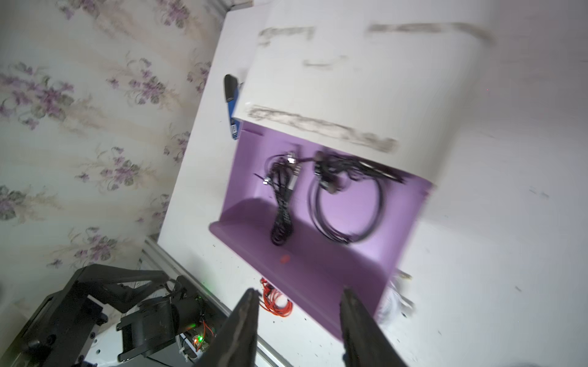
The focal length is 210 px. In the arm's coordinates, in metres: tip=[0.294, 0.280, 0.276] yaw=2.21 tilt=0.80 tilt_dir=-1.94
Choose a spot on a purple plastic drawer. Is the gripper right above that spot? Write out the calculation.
Purple plastic drawer: at (325, 266)
Going straight down, the gripper lands at: (357, 261)
Offset right in the picture ≈ -0.034 m
Offset up in the picture ≈ -0.009 m
Picture right, in the arm's axes = (cos(yaw), sin(yaw)) = (cos(2.21), sin(2.21)) = (-0.597, 0.803)
Picture up, in the arm's axes = (-sin(yaw), cos(yaw)) = (-0.803, -0.597)
Move = offset right × picture right + offset up × picture up = -0.034 × (-0.597, 0.803) + (-0.009) × (-0.803, -0.597) = (0.028, -0.022) m
Goal = tip + move = (0.294, 0.280) + (0.028, -0.022) = (0.322, 0.258) m
Distance to move = √(0.028² + (-0.022)²) = 0.036 m
Lined up (within 0.02 m)? 0.036 ≥ 0.02, so no
